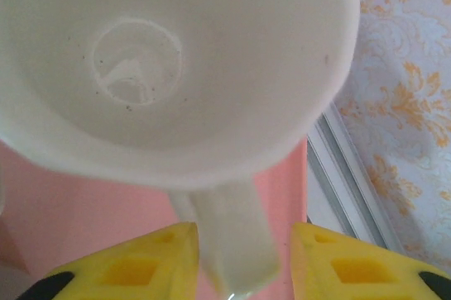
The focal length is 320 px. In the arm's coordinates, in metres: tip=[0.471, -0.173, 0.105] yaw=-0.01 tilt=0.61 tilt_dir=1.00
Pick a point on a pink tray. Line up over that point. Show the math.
Pink tray: at (52, 219)
Where the gripper would land: (246, 237)
Error right in the image ≈ -0.064 m
Error up in the image ≈ -0.010 m (measured in the arm's xy plane; from this camera angle, the point appears above the landing spot)
Image right, in the arm's axes = (cos(yaw), sin(yaw)) = (cos(-0.01), sin(-0.01)) = (1.000, -0.010)
Image up, in the arm's axes = (-sin(yaw), cos(yaw)) = (0.010, 1.000)
Move = error right × image right + error up × image up = -0.064 × (1.000, -0.010) + (-0.010) × (0.010, 1.000) = (-0.064, -0.009) m
New position = tip + move = (0.471, -0.173) + (-0.064, -0.009) = (0.407, -0.182) m
Length of the move = √((-0.064)² + (-0.009)²) = 0.065 m
Lined up before moving (within 0.02 m)? 0.065 ≥ 0.02, so no
